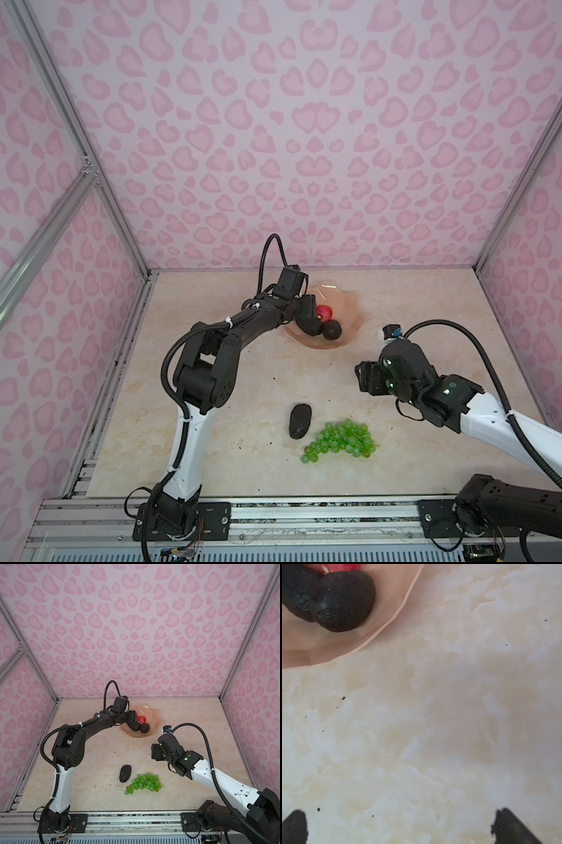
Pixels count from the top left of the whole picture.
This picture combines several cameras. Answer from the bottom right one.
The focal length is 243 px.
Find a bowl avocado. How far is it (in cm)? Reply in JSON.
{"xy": [294, 587], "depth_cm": 26.7}
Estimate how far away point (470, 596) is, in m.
0.267
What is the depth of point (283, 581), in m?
0.271
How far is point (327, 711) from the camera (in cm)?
27.3
